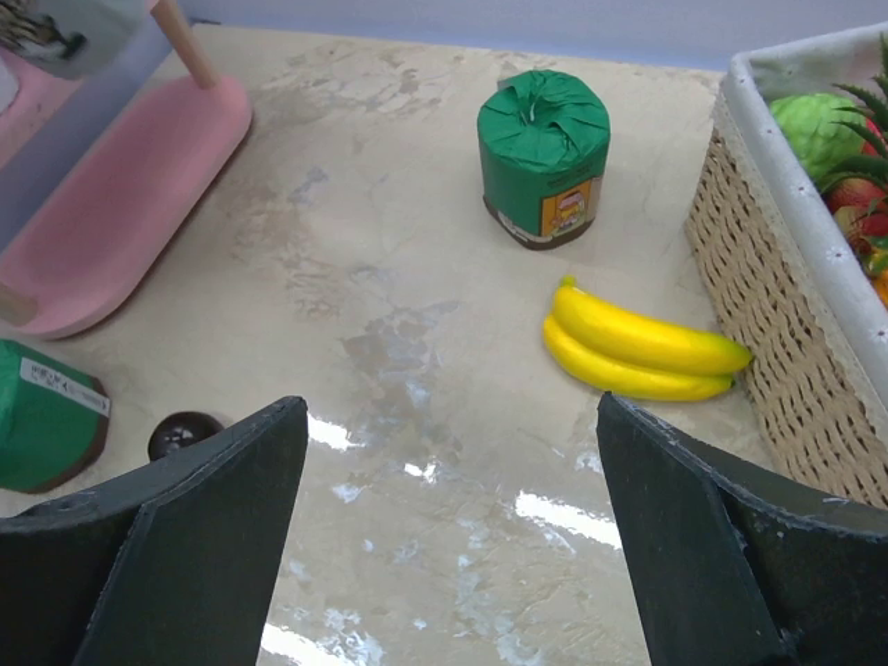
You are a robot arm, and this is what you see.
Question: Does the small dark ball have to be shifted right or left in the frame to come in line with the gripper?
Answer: right

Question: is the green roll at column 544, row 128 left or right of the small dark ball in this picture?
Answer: right

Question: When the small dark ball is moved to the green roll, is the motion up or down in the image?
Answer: up

